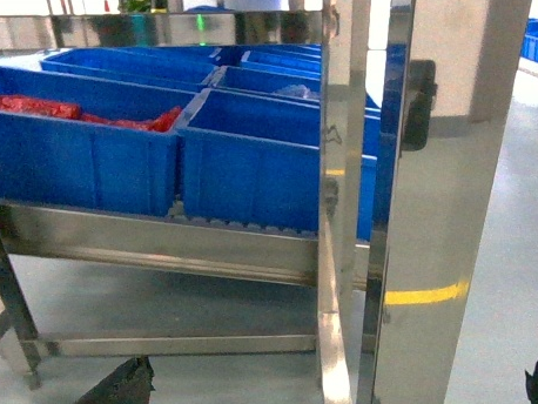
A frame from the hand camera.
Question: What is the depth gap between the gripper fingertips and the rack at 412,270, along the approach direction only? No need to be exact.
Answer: 90mm

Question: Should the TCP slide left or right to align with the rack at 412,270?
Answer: right

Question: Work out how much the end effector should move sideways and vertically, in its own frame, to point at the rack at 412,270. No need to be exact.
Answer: right: 39mm, then down: 29mm

